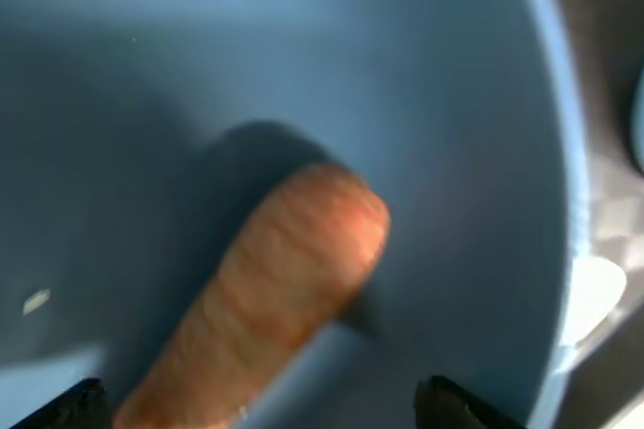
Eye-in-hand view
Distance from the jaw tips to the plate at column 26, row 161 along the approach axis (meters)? The plate at column 26, row 161: 0.023 meters.
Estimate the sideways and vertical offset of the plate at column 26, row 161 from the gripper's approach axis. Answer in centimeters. Move 5.0 centimeters to the left and 4.6 centimeters up.
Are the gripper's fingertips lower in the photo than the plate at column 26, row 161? Yes.
